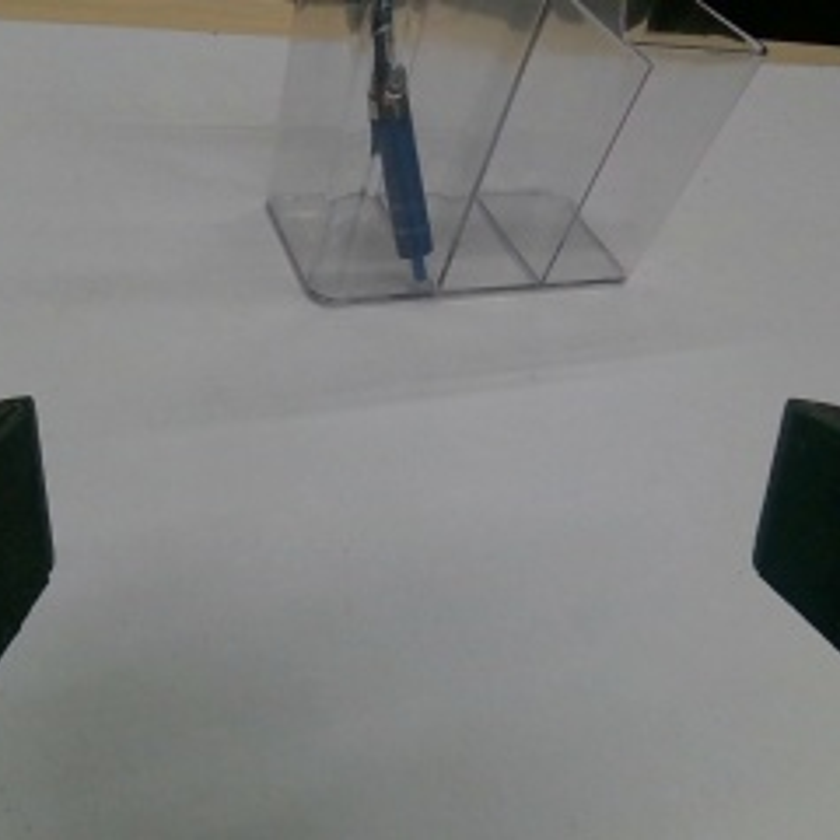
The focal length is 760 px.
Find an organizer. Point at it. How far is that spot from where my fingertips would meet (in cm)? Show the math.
Where the fingertips would meet: pixel (421, 433), depth ≈ 11.2 cm
Organizer: pixel (498, 124), depth ≈ 20.5 cm
Ahead = object depth - fingertip depth = 20.5 - 11.2 = 9.3 cm
Right of the fingertips ≈ 2.9 cm
Down from the fingertips ≈ -8.2 cm
Distance = √(ahead² + right² + down²) = √(9.3² + 2.9² + (-8.2)²) = 12.7 cm
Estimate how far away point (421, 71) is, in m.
0.19
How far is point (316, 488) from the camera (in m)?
0.19
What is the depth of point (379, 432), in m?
0.21
